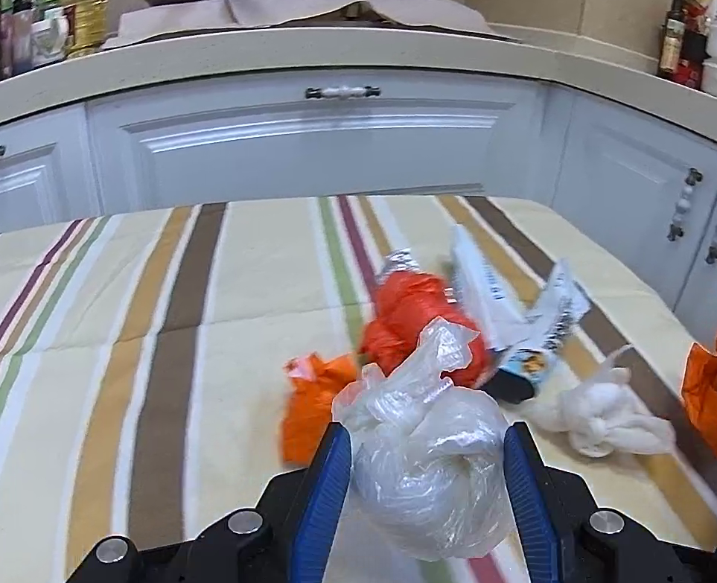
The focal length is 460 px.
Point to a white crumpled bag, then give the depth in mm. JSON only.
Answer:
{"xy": [606, 423], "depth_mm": 187}

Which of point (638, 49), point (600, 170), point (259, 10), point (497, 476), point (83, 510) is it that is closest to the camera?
point (497, 476)

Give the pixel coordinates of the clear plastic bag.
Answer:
(427,475)

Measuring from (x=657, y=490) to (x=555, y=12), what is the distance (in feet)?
3.370

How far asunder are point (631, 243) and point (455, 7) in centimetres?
58.5

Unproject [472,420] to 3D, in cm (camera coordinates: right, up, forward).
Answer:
(3.1, -3.6, 12.2)

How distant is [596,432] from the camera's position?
0.186 meters

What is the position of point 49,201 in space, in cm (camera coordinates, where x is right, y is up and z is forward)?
(-47.8, 14.3, 57.9)

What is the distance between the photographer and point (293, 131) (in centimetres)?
67.7

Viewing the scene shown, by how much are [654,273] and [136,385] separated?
28.30 inches

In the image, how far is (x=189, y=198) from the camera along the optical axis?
2.218 ft

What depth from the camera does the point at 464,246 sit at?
31.8cm

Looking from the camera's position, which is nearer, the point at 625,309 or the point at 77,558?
the point at 77,558

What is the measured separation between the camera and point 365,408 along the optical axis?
133 millimetres

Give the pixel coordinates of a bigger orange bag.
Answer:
(412, 326)

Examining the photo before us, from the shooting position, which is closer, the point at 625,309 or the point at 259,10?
the point at 625,309

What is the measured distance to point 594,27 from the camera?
78.6 centimetres

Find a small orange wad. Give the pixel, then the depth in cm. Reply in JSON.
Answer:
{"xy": [308, 397], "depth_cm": 20.6}

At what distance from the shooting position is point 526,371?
21.6 cm

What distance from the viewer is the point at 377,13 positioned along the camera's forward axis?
0.651 meters

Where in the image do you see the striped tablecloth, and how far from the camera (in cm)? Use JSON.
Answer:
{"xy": [55, 363], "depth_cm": 25.8}

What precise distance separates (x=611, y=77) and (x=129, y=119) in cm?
74.4
